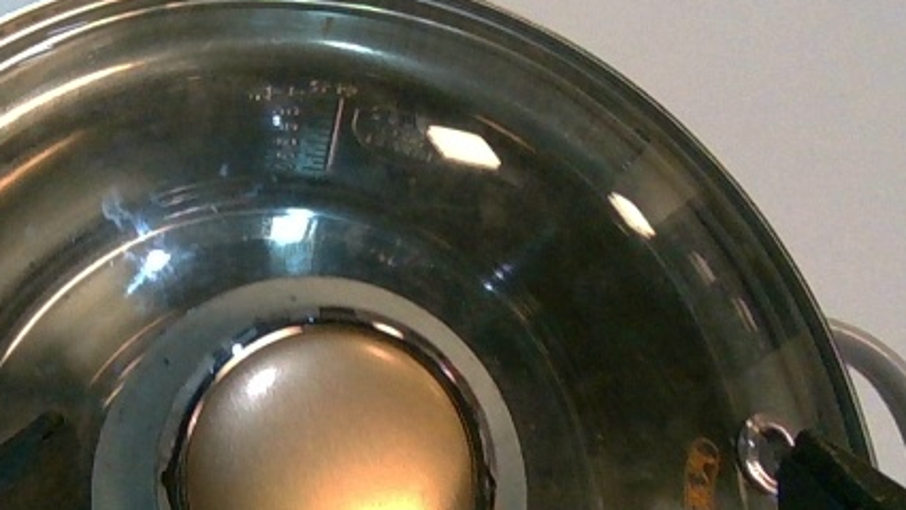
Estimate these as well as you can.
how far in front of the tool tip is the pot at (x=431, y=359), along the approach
~0.009 meters.
